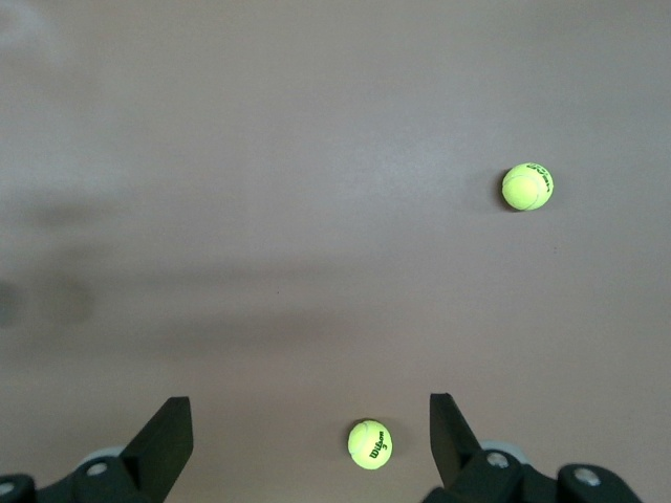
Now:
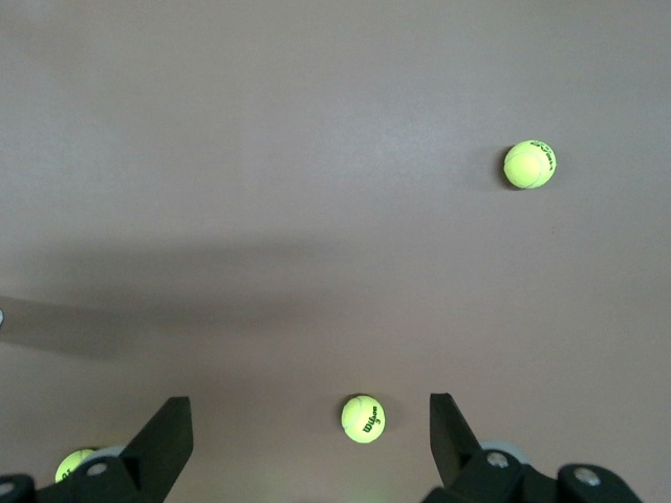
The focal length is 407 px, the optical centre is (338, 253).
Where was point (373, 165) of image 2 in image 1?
[374, 191]
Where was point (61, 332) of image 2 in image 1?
[71, 360]
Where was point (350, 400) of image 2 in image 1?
[357, 425]
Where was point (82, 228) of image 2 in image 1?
[92, 258]
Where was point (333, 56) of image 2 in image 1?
[332, 88]
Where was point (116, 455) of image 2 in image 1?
on the gripper
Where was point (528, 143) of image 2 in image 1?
[525, 165]
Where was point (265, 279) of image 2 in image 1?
[270, 304]
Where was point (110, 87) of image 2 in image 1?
[120, 123]
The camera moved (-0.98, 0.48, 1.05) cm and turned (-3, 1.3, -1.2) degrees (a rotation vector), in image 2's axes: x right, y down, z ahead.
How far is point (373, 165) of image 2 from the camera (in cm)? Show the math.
Match in image 1: (374, 191)
Lens distortion: small
Corrected for the turn = (374, 191) rotated by (3, -1.3, 1.2) degrees = (367, 170)
Disparity in x = 367 - 373 = -6 px, too small to triangulate
Depth by eye: about 59.8 cm
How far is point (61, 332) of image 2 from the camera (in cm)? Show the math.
Match in image 1: (71, 360)
Lens distortion: small
Corrected for the turn = (71, 360) rotated by (3, -1.3, 1.2) degrees = (59, 333)
Disparity in x = 59 - 61 = -2 px, too small to triangulate
Depth by eye: about 64.4 cm
